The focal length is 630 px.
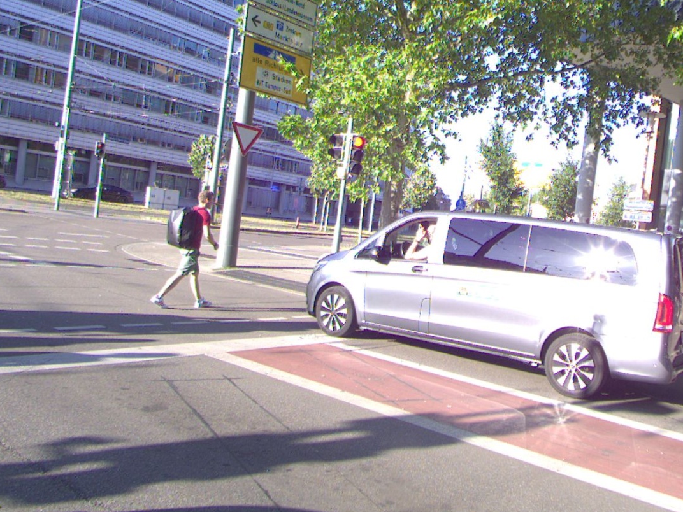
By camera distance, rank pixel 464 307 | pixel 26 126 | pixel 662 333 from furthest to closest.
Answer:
pixel 26 126, pixel 464 307, pixel 662 333

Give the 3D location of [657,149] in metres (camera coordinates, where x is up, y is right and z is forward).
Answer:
(6.44, 19.84, 36.77)

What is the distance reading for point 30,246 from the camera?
1638 centimetres

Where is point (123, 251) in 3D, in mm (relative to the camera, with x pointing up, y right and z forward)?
(145, -5763, 18302)

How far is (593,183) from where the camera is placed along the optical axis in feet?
95.7

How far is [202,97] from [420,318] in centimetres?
6769

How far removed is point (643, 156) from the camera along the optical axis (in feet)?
122

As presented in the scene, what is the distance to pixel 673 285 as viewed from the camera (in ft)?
19.4

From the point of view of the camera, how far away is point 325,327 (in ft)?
29.0

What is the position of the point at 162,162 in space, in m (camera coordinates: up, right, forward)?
(9.33, -18.07, 68.90)

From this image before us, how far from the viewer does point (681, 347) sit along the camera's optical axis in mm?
6190

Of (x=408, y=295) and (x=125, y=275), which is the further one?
(x=125, y=275)

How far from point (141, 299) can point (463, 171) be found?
45401mm

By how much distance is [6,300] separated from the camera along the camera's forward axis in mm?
8913

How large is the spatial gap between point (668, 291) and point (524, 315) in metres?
1.58

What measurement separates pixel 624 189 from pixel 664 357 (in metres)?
49.8

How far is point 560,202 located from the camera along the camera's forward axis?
43.6 meters

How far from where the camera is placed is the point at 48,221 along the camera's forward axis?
82.3 ft

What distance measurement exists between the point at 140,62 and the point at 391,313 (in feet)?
210

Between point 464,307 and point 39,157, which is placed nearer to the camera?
point 464,307

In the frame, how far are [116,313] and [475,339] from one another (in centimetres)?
468

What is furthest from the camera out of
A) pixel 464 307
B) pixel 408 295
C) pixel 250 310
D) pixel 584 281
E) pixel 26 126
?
pixel 26 126

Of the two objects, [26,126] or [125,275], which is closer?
[125,275]
